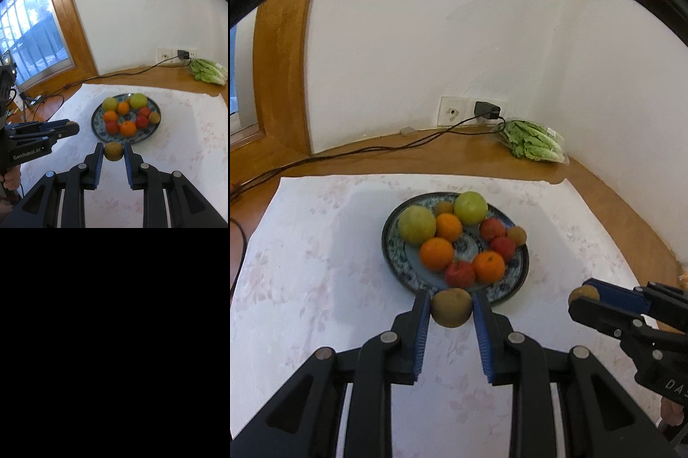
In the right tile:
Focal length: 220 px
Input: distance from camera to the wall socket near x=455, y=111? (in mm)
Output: 536
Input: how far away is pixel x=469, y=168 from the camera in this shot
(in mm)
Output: 423
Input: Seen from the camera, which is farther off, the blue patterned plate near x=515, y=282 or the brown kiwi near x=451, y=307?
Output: blue patterned plate
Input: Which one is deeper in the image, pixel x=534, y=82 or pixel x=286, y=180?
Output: pixel x=534, y=82
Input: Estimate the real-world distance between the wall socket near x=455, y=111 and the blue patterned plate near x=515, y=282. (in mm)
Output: 496
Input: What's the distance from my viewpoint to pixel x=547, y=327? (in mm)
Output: 212
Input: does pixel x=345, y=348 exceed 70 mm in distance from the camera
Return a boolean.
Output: true
